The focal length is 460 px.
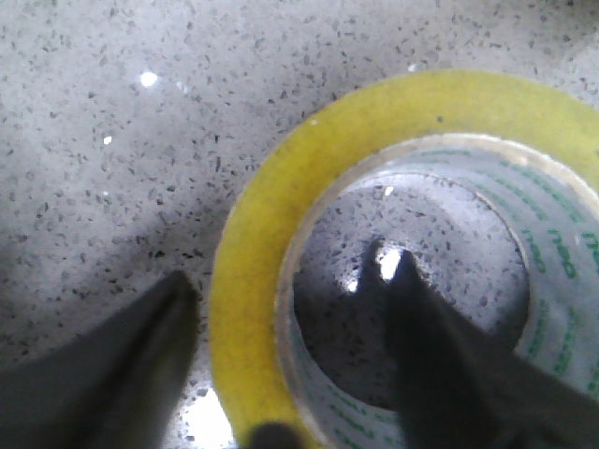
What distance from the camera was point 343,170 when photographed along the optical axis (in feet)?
0.33

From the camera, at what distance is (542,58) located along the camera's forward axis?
0.495 ft

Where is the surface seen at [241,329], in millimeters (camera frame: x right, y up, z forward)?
(-12, -26, 98)

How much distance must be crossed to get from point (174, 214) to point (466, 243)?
93 millimetres

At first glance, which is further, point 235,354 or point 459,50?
point 459,50

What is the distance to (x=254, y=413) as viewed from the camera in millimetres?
97

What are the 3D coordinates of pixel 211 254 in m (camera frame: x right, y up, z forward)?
(-0.028, -0.016, 0.147)

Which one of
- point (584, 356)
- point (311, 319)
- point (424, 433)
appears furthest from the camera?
point (311, 319)

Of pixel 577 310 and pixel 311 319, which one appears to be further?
pixel 311 319

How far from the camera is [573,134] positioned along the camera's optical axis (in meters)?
0.10

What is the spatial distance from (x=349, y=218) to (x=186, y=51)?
7.6 cm

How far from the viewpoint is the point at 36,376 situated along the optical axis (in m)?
0.07

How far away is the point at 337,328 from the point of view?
0.14 metres

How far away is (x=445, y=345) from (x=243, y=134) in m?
0.09

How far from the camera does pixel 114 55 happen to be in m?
0.15

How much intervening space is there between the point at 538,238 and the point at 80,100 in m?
0.15

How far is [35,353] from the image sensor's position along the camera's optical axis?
0.15m

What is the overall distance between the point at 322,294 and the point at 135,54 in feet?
0.32

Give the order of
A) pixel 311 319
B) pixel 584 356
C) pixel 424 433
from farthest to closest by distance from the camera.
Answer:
1. pixel 311 319
2. pixel 584 356
3. pixel 424 433

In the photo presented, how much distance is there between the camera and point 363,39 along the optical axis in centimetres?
15.1

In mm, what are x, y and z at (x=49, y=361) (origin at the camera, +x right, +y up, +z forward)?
(-39, -24, 73)

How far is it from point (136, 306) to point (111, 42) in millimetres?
98

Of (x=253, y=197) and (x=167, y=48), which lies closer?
(x=253, y=197)
